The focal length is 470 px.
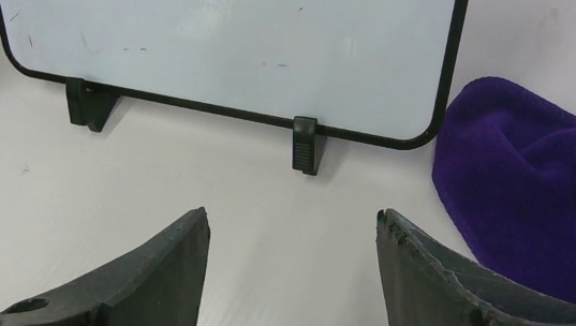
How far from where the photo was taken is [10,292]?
266 mm

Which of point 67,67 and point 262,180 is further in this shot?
point 67,67

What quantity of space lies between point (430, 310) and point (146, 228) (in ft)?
0.707

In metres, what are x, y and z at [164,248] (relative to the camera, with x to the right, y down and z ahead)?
(-0.028, 0.019, 0.106)

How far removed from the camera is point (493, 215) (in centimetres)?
23.5

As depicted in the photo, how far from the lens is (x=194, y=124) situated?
0.309 meters

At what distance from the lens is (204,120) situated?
31.0 cm

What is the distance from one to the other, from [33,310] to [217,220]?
0.658 ft

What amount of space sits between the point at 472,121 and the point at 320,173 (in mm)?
91

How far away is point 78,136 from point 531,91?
297mm

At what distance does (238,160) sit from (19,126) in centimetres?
16.7

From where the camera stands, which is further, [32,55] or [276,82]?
[32,55]

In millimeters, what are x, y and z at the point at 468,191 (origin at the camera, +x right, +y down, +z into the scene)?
(96, 15, 243)

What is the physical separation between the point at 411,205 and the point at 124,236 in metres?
0.167

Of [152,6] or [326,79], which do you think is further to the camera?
[152,6]

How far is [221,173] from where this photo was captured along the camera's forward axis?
0.287 meters

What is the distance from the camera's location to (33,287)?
265mm

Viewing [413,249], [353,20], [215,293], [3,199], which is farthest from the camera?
[3,199]

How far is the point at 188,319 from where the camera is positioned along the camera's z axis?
0.399ft

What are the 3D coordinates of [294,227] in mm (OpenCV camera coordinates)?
(4, 37, 261)

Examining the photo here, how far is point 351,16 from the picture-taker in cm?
22.7

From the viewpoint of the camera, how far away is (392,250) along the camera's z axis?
0.412 feet

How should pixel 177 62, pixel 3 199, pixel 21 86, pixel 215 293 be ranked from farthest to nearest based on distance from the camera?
1. pixel 21 86
2. pixel 3 199
3. pixel 177 62
4. pixel 215 293
